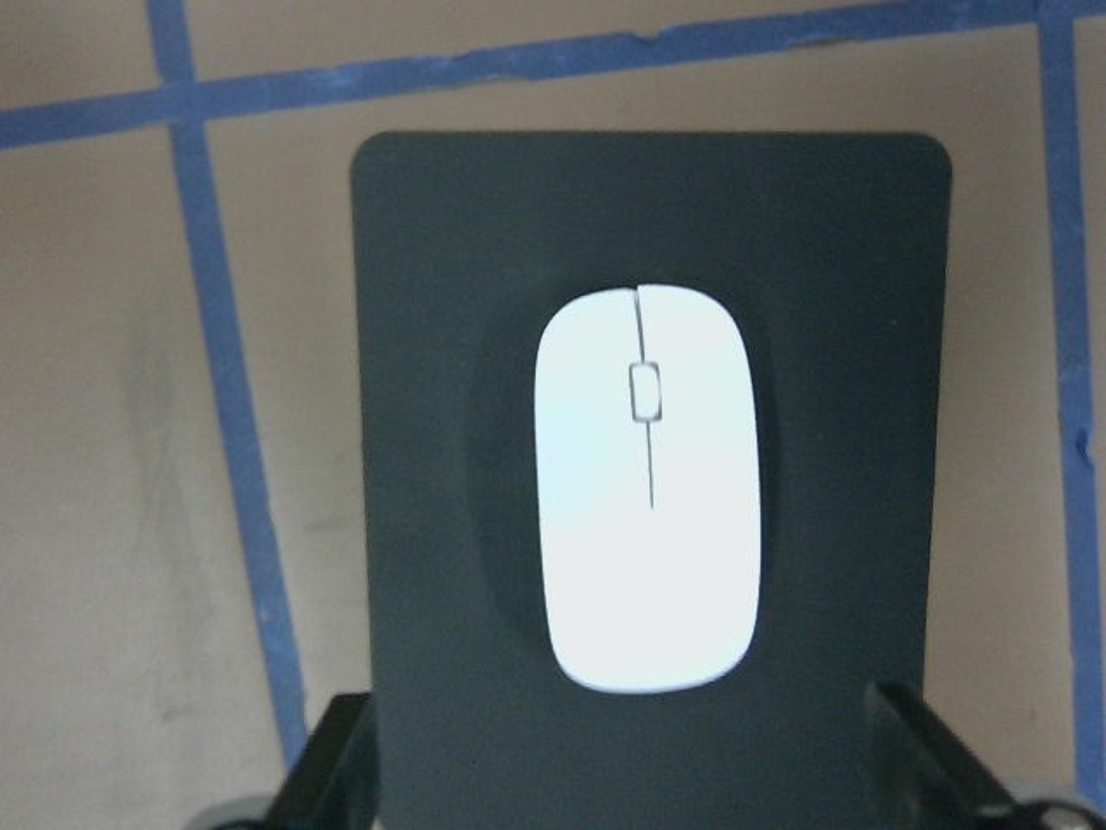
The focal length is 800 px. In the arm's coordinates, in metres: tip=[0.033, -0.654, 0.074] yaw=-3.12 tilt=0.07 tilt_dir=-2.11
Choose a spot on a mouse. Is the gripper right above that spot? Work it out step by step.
Mouse: at (647, 466)
Where the gripper would land: (592, 614)
Offset right in the image ≈ 0.015 m
Offset up in the image ≈ 0.041 m
Image right, in the arm's axes = (cos(yaw), sin(yaw)) = (cos(-3.12), sin(-3.12)) = (-1.000, -0.022)
Image up, in the arm's axes = (-sin(yaw), cos(yaw)) = (0.022, -1.000)
Move = offset right × image right + offset up × image up = 0.015 × (-1.000, -0.022) + 0.041 × (0.022, -1.000) = (-0.014, -0.041) m
Target = tip + move = (0.033, -0.654) + (-0.014, -0.041) = (0.019, -0.695) m
Length of the move = √((-0.014)² + (-0.041)²) = 0.043 m
Lined up (within 0.02 m)? 0.043 ≥ 0.02, so no
